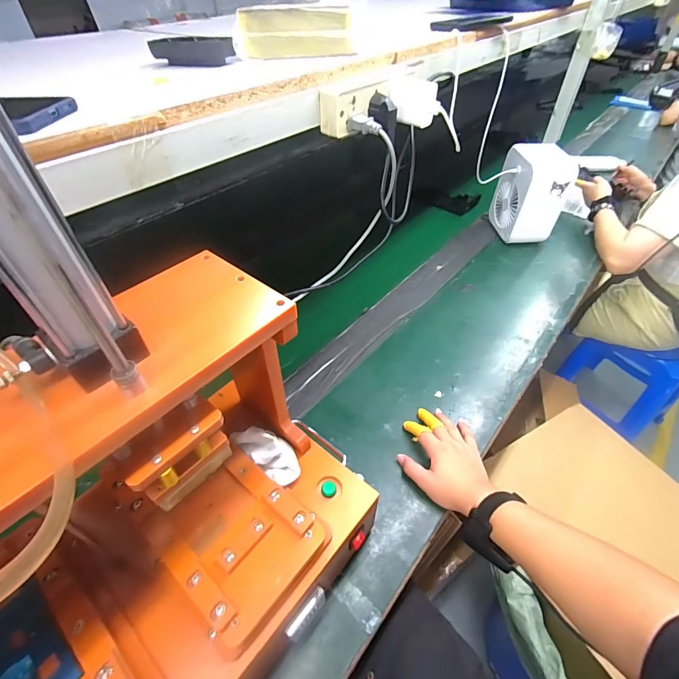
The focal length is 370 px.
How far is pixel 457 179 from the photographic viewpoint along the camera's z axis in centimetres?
117.6

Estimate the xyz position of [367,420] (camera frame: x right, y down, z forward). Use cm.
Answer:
(4.7, 13.5, 62.6)

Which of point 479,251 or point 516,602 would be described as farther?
point 479,251

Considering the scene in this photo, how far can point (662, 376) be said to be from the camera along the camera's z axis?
1.127m

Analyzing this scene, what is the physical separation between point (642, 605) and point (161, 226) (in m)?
1.288

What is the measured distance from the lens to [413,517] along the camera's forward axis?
1.711 ft

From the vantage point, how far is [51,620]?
0.320 m

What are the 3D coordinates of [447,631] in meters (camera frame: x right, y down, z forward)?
(0.137, 0.373, 0.477)

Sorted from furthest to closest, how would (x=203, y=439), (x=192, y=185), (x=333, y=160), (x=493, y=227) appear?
(x=333, y=160) > (x=192, y=185) > (x=493, y=227) > (x=203, y=439)

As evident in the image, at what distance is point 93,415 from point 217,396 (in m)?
0.290

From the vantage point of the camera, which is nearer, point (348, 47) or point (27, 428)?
point (27, 428)

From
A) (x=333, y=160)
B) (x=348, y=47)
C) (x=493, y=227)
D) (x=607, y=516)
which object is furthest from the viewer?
(x=333, y=160)

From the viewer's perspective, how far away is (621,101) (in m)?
1.938

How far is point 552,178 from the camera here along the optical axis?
85.5cm

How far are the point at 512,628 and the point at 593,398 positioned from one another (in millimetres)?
1300

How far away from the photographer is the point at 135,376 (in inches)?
9.06

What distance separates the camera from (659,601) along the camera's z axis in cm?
30.7

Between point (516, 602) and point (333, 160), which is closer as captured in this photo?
point (516, 602)

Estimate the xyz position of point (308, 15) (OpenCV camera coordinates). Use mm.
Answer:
(-41, -420, 484)

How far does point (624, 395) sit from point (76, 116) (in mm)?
1851

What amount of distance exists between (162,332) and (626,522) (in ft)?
3.335

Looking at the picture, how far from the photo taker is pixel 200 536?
0.369m

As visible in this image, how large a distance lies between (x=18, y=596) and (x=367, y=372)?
519mm
